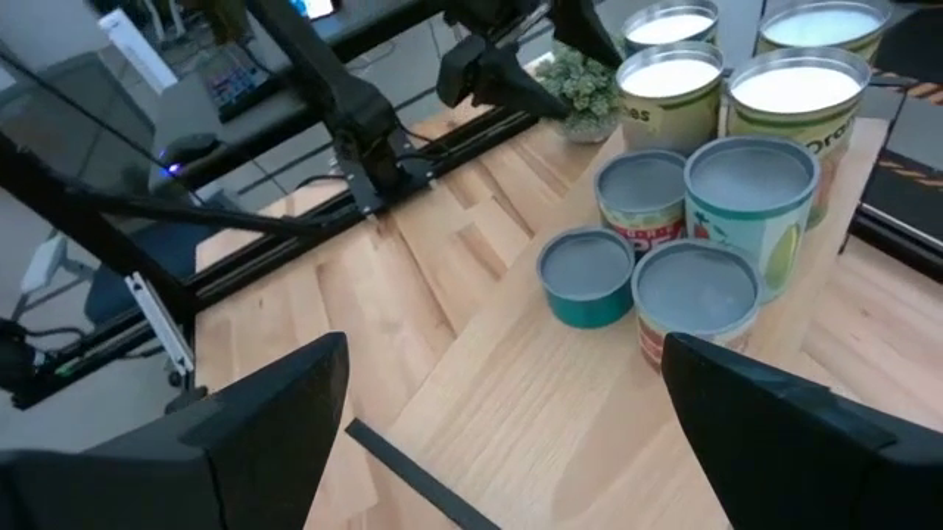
What is the teal can near (752,174)'s position relative to the fingertips, in the tool frame (millimeters)? Roughly is fine.
right: 148 millimetres, up: 12 millimetres, forward: 170 millimetres
How far forward must the end effector still travel before its fingertips draw level with the teal-sided can near (587,256) (millimeters)? Roughly is fine.
210 millimetres
Is the gripper's aim off the teal-sided can near (587,256) by no more than 50 millimetres?
no
